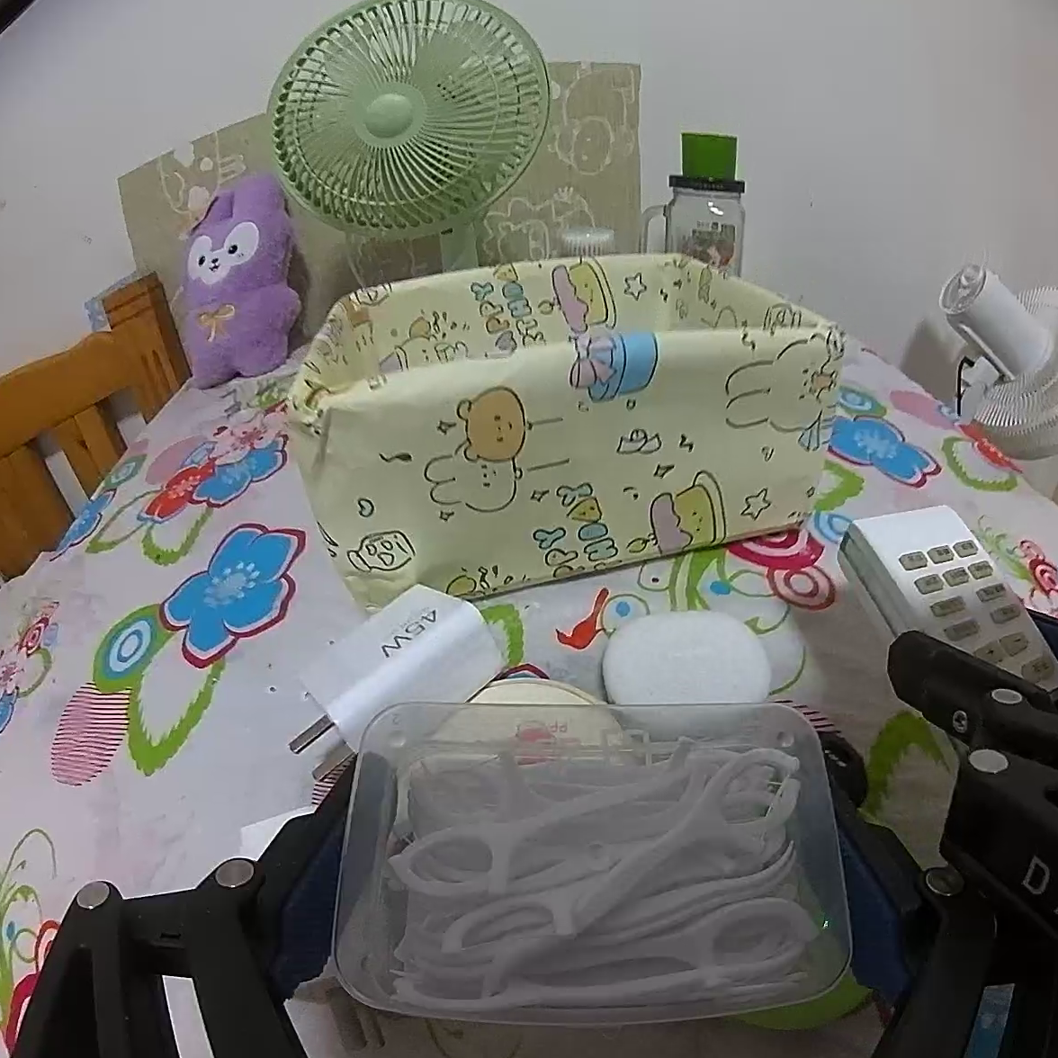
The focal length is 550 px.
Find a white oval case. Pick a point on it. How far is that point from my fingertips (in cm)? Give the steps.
Where the fingertips would meet: pixel (584, 755), depth ≈ 13.1 cm
White oval case: pixel (684, 667), depth ≈ 17.2 cm
Ahead = object depth − fingertip depth = 17.2 − 13.1 = 4.1 cm
Right of the fingertips ≈ 3.1 cm
Down from the fingertips ≈ -1.7 cm
Total distance = √(ahead² + right² + down²) = √(4.1² + 3.1² + (-1.7)²) = 5.4 cm
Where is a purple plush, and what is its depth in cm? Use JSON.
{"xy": [237, 271], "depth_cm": 37.7}
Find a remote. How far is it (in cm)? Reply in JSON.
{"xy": [951, 596], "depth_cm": 12.9}
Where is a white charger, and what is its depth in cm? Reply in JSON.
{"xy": [401, 659], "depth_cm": 16.2}
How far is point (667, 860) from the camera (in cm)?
9.1
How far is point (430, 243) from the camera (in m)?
0.486
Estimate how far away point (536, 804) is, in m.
0.101
